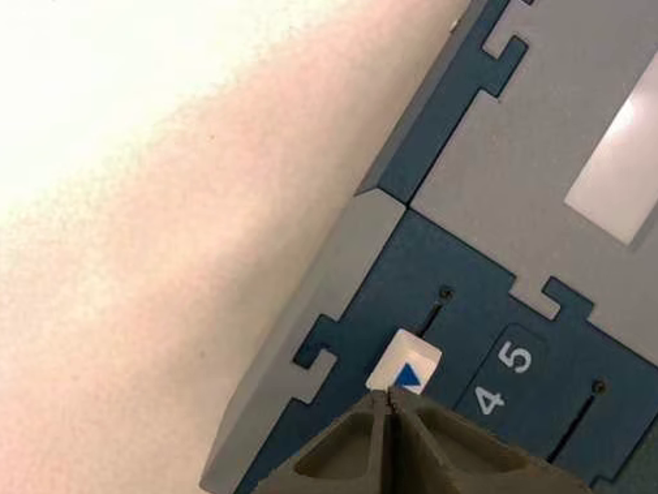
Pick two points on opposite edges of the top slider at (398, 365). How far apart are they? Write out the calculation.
Actual size ≈ 1.4 cm
Edges: (382, 356), (427, 382)
Size in pixels = sqrt((427 - 382)^2 + (382 - 356)^2) = 52 px
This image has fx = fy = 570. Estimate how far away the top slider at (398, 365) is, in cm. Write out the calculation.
Distance = focal length * actual size / size in pixels = 570 * 1.4 / 52 = 15.3 cm
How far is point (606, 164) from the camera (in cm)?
15.8
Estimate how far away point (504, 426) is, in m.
0.167
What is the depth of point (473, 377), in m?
0.163
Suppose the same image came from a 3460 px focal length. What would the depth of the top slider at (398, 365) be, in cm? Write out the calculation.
Distance = focal length * actual size / size in pixels = 3460 * 1.4 / 52 = 93.2 cm
